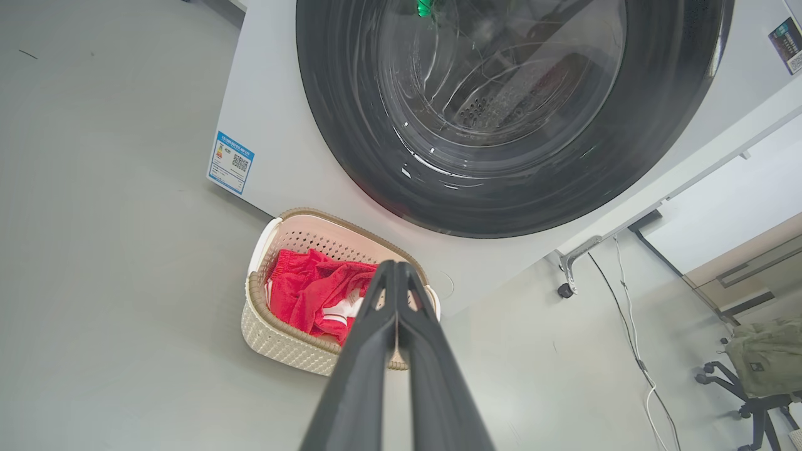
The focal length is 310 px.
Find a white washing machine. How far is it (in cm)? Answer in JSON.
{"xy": [463, 123], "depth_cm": 47.1}
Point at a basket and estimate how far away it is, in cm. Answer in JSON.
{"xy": [304, 229], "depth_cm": 52.2}
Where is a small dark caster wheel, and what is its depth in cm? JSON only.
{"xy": [564, 290], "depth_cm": 119.3}
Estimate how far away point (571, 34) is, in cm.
37.1
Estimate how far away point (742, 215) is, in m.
2.658
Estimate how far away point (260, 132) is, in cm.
49.9
